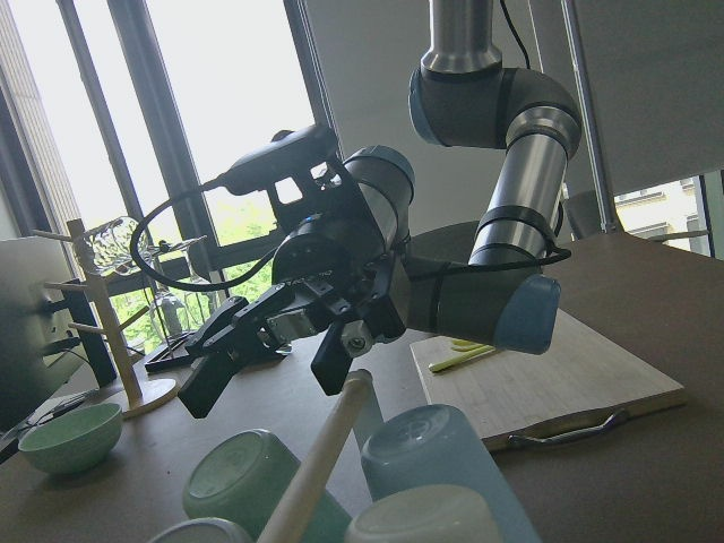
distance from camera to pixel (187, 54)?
About 270.8 cm.
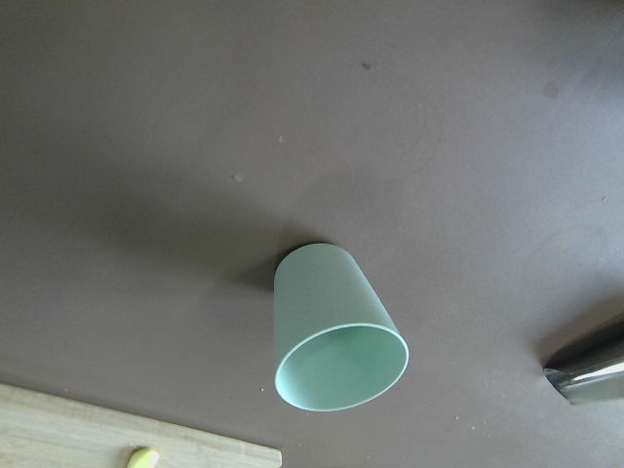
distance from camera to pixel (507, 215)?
About 31.3 cm.
